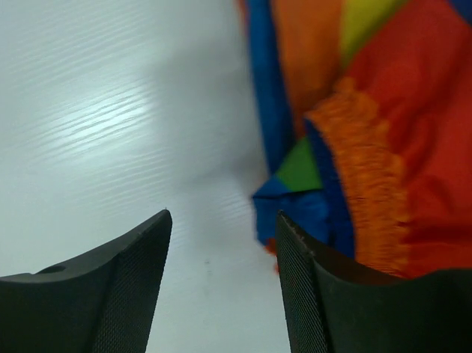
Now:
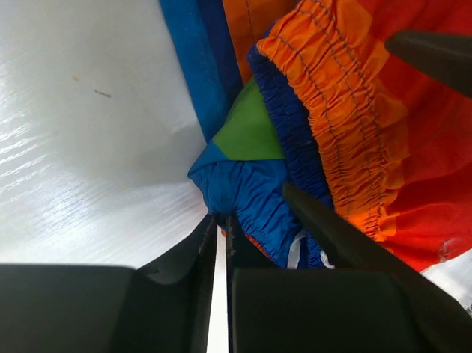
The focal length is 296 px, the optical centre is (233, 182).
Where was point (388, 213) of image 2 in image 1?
[400, 242]
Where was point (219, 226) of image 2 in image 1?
on the gripper
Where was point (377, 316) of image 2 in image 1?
on the gripper
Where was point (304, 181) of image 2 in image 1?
[334, 203]
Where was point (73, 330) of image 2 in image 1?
on the gripper
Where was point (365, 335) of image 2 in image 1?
on the gripper
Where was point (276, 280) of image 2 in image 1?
on the gripper
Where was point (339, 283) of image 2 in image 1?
on the gripper
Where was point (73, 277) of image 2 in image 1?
on the gripper
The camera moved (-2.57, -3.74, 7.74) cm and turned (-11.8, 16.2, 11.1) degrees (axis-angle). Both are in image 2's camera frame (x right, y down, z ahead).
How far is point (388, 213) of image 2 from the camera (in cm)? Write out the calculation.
In image 1: (400, 242)
Lens distortion: small
Without the rotation = (400, 242) rotated by (11.8, -16.2, -11.1) degrees = (303, 155)
Disparity in x = 303 - 388 = -85 px
Pixels from centre = 303 - 233 = 70 px
Depth = (focal length * move right - pixels from centre * move ahead) / disparity = (296 * (-2.57) - 70 * 7.74) / (-85) = (-760.72 - 541.8) / (-85) = -1302.52 / (-85) = 15.3 cm
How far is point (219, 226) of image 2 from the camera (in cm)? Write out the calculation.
In image 1: it moves with the camera, so can't triangulate
Depth ≈ 11.9 cm
